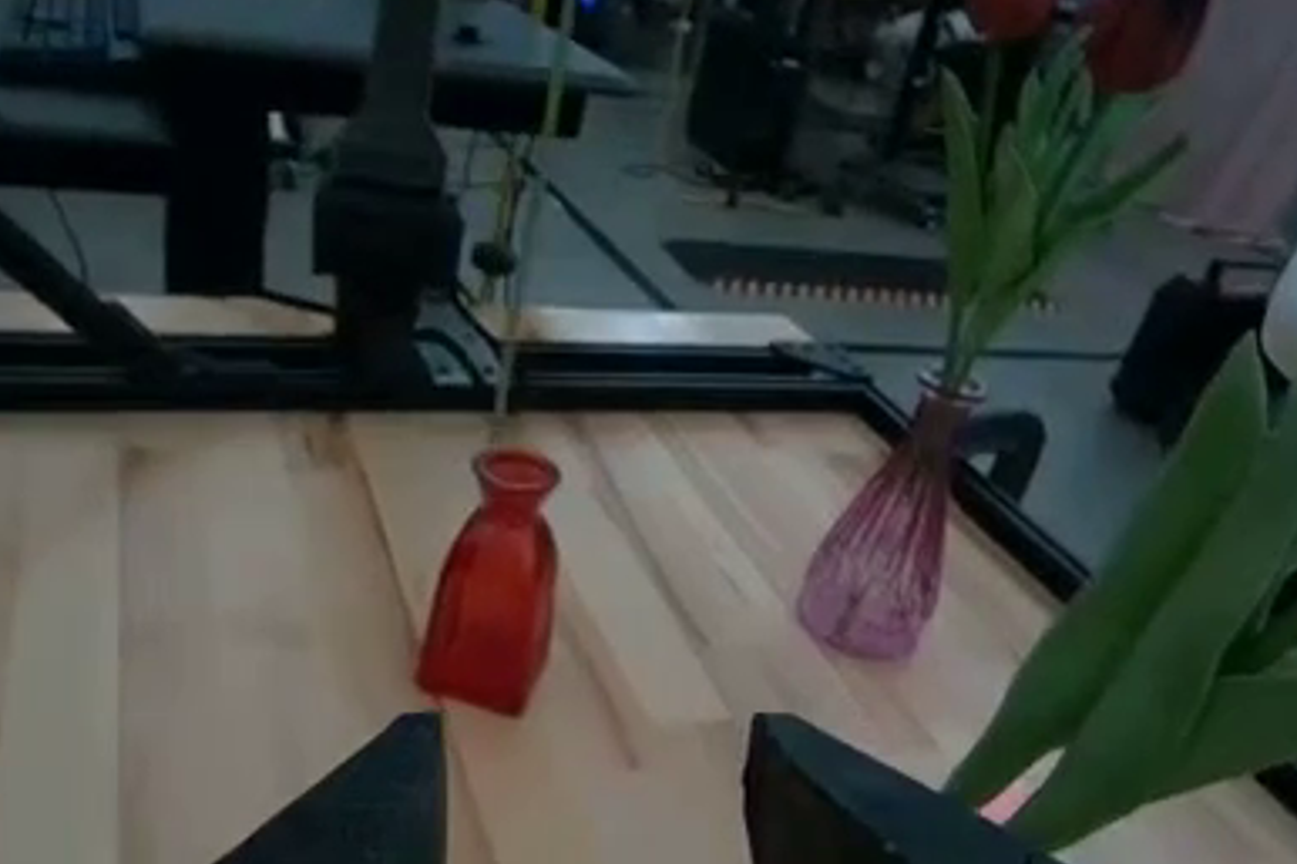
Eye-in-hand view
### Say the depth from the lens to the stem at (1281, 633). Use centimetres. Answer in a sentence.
Along the camera's viewing axis, the stem at (1281, 633) is 16.3 cm out.

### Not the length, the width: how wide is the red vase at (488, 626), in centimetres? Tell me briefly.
The red vase at (488, 626) is roughly 4.8 cm across.

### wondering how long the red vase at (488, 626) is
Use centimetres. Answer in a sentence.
Based on the photo, the length of the red vase at (488, 626) is estimated at 11.3 cm.

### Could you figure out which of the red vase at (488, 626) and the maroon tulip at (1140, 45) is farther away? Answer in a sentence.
Of the two, the red vase at (488, 626) and the maroon tulip at (1140, 45), the farther is the red vase.

